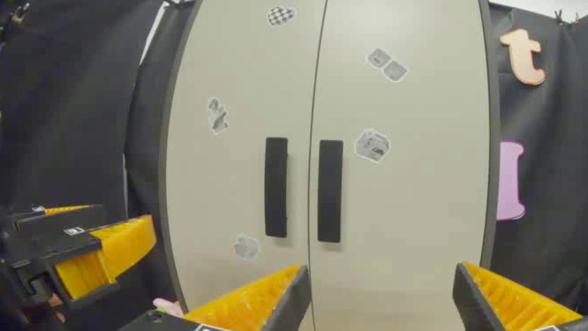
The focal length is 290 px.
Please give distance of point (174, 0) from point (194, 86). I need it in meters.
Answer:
around 1.056 meters
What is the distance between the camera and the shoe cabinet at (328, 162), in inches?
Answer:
around 14.3 inches
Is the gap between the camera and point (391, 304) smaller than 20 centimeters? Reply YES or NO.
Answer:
NO
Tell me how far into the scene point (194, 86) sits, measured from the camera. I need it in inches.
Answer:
around 17.2 inches
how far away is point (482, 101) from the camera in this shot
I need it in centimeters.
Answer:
around 32.2 centimeters
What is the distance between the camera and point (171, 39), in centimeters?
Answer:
around 98.6 centimeters
